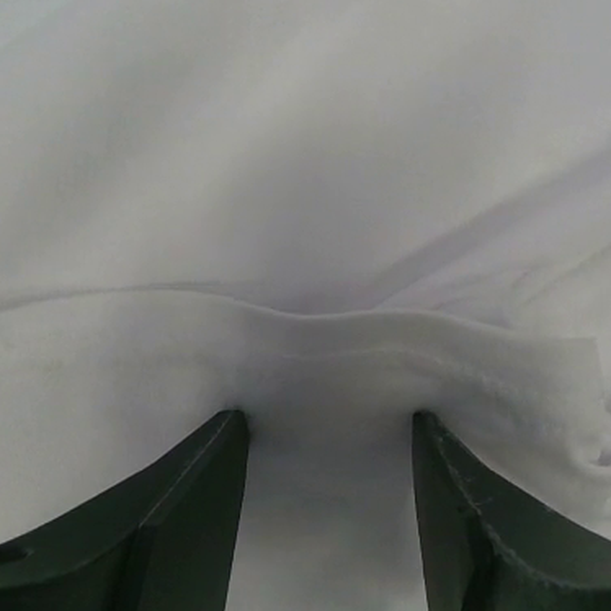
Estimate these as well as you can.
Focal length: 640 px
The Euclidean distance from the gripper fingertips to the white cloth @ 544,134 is 3.2 inches.
